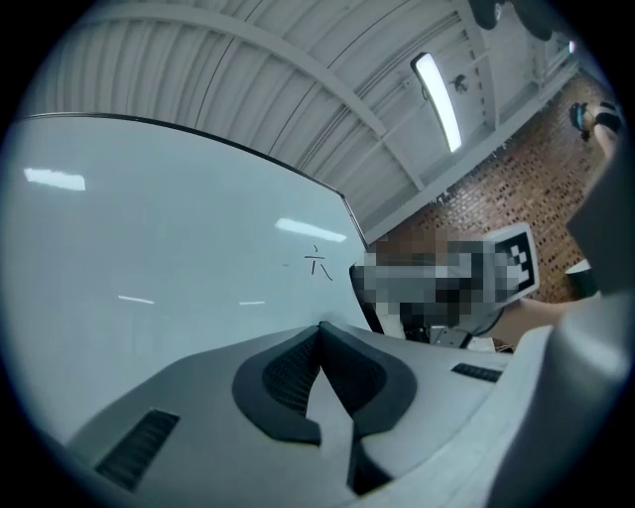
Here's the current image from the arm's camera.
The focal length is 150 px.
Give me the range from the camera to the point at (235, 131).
95.8 cm, roughly.
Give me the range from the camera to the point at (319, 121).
106.3 cm, roughly.
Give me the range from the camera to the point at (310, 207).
29.4 cm, roughly.
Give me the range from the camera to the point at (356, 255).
31.7 cm, roughly.
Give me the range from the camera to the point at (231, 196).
18.2 cm, roughly.
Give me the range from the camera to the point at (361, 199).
205.7 cm, roughly.
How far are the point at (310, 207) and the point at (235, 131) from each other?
~131.8 cm
